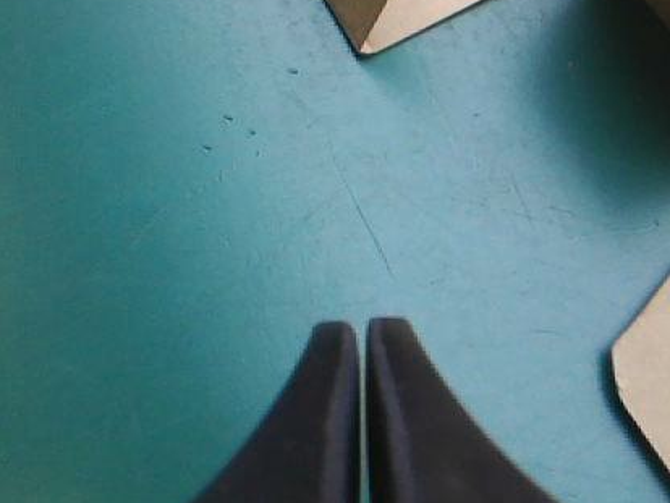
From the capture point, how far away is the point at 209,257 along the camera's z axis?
27.7cm

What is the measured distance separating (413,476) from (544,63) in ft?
0.79

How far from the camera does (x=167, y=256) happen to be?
0.910ft

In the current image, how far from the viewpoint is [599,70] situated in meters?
0.29

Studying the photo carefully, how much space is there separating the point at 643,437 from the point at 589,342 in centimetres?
3.2

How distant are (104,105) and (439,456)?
243 millimetres

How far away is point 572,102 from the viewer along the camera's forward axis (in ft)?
0.94

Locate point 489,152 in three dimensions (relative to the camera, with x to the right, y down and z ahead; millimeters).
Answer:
(55, -35, 283)

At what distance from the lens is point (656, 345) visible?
262 millimetres

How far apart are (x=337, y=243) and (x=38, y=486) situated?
4.70 inches

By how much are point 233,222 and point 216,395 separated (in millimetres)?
58

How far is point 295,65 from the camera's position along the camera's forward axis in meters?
0.29

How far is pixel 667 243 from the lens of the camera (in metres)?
0.27

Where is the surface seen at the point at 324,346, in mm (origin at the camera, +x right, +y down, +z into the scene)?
(-1, 12, 108)

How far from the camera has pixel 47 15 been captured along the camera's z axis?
0.30 meters

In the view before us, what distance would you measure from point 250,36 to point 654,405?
0.19 metres

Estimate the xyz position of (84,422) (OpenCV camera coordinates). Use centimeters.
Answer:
(-7.9, 5.4, 26.5)

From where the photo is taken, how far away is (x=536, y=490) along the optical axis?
0.08 metres
